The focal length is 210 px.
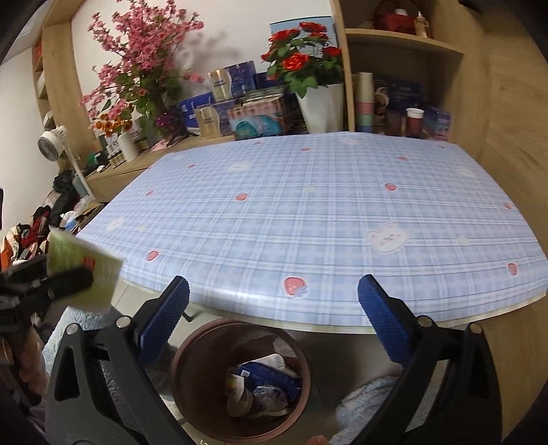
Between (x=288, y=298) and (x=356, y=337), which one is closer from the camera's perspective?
(x=288, y=298)

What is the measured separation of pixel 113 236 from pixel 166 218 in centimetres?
16.8

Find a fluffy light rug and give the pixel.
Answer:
(370, 401)

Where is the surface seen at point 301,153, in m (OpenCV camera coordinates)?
(0.072, -0.173, 0.536)

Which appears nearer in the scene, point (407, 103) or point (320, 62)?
point (320, 62)

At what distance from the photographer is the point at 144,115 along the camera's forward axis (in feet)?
3.263

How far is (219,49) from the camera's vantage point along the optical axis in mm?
803

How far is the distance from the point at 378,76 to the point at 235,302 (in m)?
0.882

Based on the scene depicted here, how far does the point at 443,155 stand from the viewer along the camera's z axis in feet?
1.448

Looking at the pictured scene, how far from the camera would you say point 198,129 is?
1.070 meters

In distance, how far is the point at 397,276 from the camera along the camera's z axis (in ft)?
0.737

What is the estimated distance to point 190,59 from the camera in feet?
2.834

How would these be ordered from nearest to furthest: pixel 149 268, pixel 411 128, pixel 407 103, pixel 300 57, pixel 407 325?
pixel 407 325 → pixel 149 268 → pixel 300 57 → pixel 411 128 → pixel 407 103

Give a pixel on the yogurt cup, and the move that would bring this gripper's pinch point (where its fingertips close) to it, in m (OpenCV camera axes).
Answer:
(104, 277), offset (-0.128, 0.007, -0.015)

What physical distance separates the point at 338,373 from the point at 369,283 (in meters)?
0.624

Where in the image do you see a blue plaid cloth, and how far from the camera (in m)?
(308,219), 0.334 m

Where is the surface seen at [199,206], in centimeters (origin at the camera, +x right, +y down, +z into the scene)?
(-15.8, -2.6, 42.2)

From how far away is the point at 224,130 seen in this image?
908mm

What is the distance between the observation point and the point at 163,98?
100.4 centimetres

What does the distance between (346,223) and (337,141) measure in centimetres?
36.4

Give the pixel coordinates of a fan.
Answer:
[51,140]
